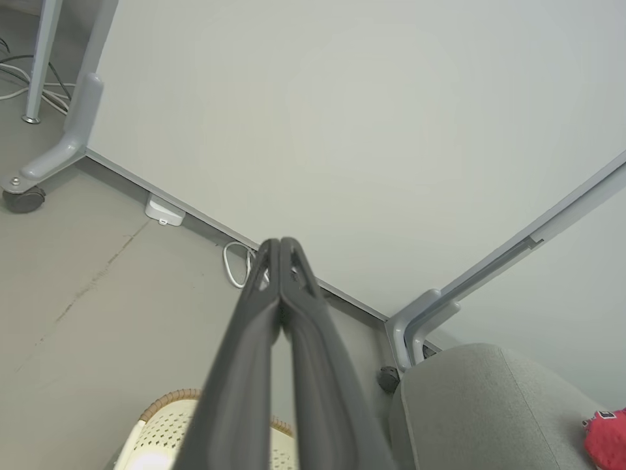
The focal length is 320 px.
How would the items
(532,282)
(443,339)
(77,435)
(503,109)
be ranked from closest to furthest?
(77,435), (503,109), (532,282), (443,339)

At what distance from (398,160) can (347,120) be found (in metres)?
0.14

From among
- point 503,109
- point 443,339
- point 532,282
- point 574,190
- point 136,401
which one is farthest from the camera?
point 443,339

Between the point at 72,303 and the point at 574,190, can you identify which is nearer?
the point at 72,303

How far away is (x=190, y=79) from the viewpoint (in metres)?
0.59

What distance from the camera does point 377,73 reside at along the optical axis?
585mm

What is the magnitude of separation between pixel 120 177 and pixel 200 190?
9.58 inches

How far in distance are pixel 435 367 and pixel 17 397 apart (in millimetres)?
712

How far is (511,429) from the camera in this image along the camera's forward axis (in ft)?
1.66

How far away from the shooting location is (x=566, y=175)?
0.70 metres

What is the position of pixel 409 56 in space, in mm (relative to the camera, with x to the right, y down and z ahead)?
(173, -319, 569)

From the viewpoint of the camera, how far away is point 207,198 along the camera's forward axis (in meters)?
0.74

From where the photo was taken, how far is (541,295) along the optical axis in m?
0.89

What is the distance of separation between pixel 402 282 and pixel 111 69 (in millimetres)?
835

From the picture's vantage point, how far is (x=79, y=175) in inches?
27.66

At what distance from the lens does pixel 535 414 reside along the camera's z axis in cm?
51.6

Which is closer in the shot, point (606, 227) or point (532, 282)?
point (606, 227)

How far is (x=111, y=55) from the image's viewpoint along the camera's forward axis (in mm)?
563

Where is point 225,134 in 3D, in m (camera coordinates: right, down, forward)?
(-0.183, -0.212, 0.651)

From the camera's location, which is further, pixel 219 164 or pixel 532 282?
pixel 532 282

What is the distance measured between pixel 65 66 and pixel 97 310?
2.853ft

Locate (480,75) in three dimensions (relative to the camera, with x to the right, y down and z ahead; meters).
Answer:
(0.305, -0.291, 0.586)

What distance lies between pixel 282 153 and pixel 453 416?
59.1 centimetres
